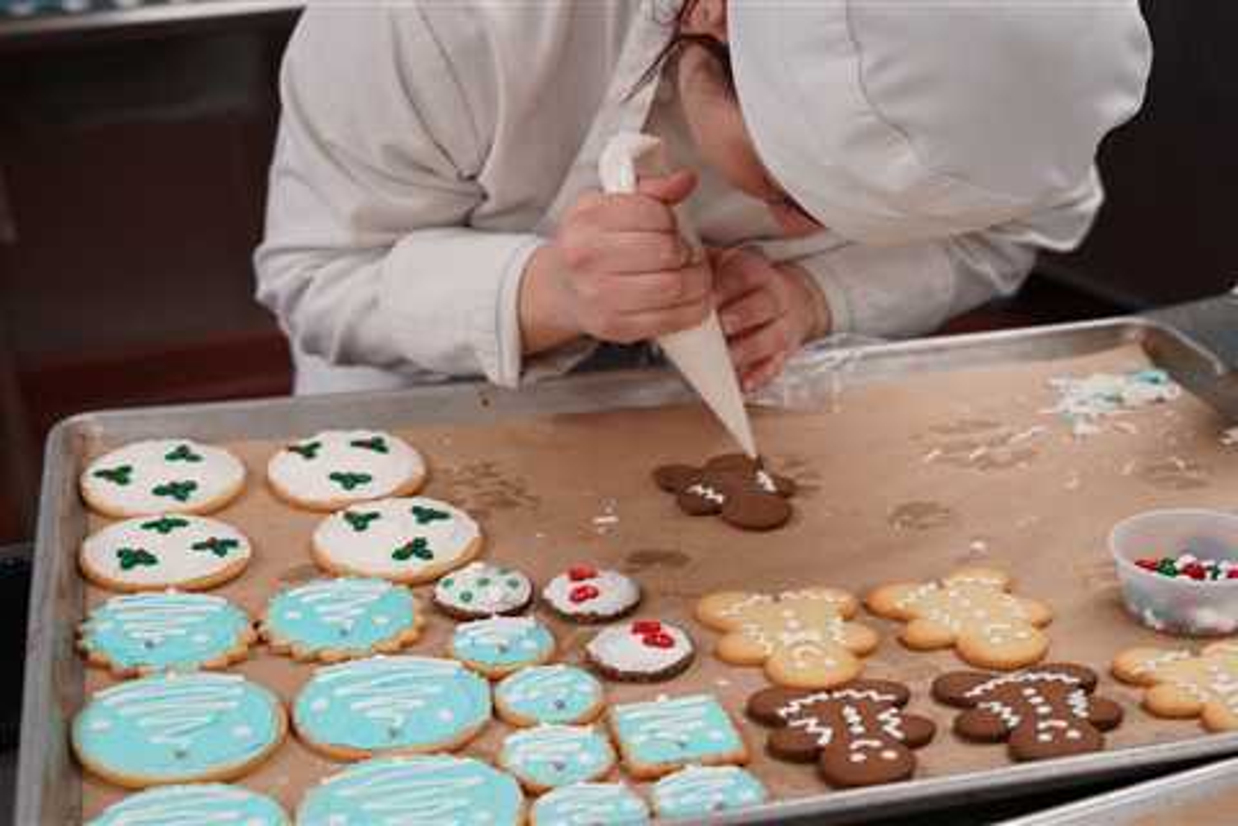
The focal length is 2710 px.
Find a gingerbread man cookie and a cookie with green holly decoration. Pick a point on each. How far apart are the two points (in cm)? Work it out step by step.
Gingerbread man cookie: pixel (1030, 711), depth ≈ 133.3 cm
Cookie with green holly decoration: pixel (166, 553), depth ≈ 147.3 cm
Offset in the image plane ≈ 45.4 cm
Depth offset = 147.3 − 133.3 = 14.0 cm
Distance = √(offset in the image plane² + depth offset²) = √(45.4² + 14.0²) = 47.5 cm
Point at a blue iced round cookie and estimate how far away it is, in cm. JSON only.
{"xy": [179, 729], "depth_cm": 132.5}
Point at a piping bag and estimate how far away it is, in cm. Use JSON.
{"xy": [705, 336], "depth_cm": 153.6}
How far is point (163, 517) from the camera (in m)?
1.51
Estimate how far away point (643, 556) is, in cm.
149.4
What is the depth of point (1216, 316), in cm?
170.9
